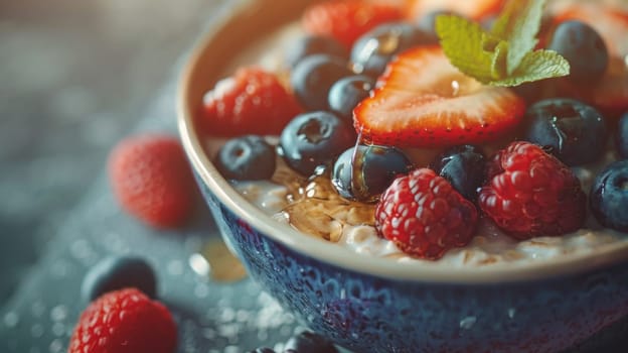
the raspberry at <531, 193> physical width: 21 mm
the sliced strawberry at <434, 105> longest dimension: 34 mm
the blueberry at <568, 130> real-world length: 18 mm
